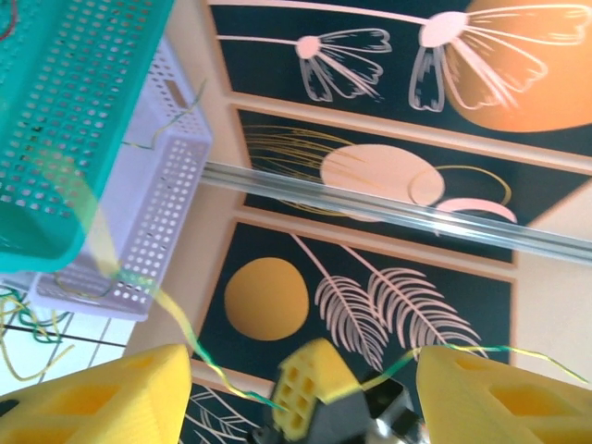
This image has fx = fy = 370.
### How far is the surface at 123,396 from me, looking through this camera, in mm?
67

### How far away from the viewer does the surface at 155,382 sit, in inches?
2.9

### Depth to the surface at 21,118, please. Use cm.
35.5

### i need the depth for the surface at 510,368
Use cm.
7.4

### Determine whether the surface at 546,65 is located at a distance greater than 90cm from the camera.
No

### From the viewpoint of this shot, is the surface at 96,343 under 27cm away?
No

